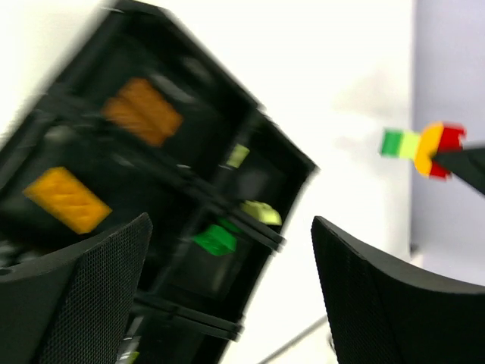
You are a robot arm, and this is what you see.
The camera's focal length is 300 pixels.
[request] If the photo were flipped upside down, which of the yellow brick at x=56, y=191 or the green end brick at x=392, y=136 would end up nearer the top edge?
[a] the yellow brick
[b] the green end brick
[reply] a
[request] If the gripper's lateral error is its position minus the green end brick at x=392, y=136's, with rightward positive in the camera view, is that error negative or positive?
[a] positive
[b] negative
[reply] b
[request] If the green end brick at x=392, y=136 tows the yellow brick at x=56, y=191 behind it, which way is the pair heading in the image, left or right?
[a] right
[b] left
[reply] a
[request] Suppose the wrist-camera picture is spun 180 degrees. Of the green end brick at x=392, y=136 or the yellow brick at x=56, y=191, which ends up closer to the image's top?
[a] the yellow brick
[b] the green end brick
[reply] a
